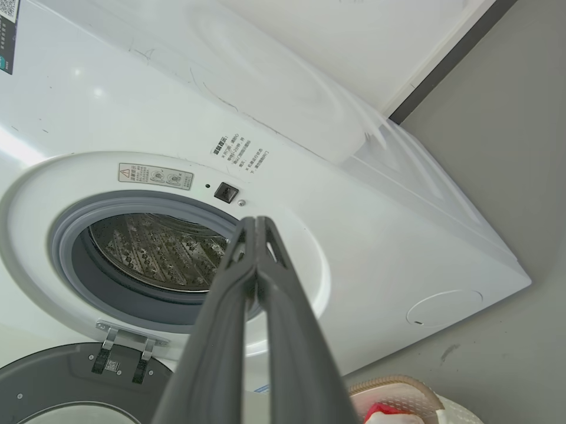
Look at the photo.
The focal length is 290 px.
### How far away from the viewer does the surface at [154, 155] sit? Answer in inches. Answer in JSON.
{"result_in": 11.6}

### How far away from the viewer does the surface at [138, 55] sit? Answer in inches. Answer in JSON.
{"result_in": 8.6}

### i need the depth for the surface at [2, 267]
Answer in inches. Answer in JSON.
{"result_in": 15.1}

